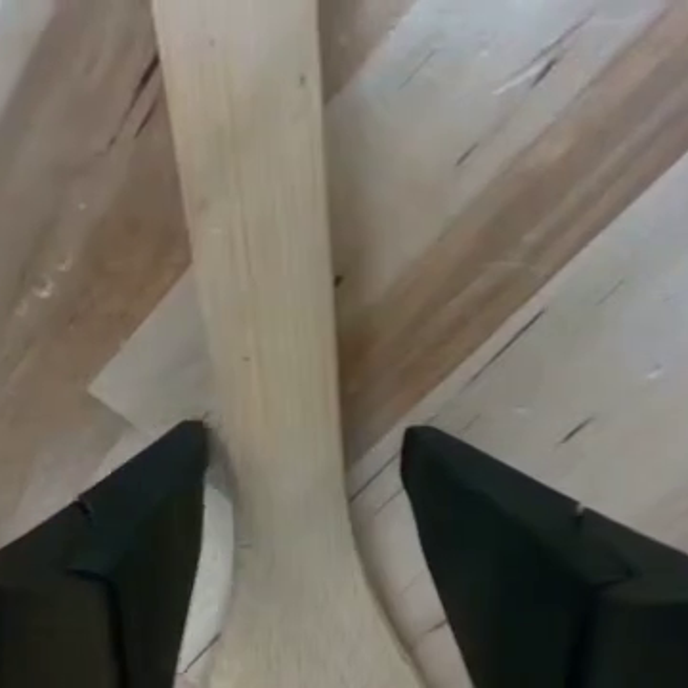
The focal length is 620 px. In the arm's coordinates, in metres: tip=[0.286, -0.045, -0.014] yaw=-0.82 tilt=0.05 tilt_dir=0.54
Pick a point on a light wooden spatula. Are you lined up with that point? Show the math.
Light wooden spatula: pixel (310, 639)
Where the gripper would land: (309, 457)
Offset right in the picture ~ 0.000 m
Offset up in the picture ~ -0.032 m
Picture right, in the arm's axes = (cos(yaw), sin(yaw)) = (cos(-0.82), sin(-0.82)) = (0.682, -0.731)
Picture up, in the arm's axes = (-sin(yaw), cos(yaw)) = (0.731, 0.682)
Move = offset right * picture right + offset up * picture up = 0.000 * (0.682, -0.731) + (-0.032) * (0.731, 0.682) = (-0.023, -0.022) m
Target = tip + move = (0.286, -0.045) + (-0.023, -0.022) = (0.263, -0.067) m
Length of the move = sqrt((-0.023)**2 + (-0.022)**2) = 0.032 m
Lined up (within 0.02 m)? 0.032 >= 0.02, so no
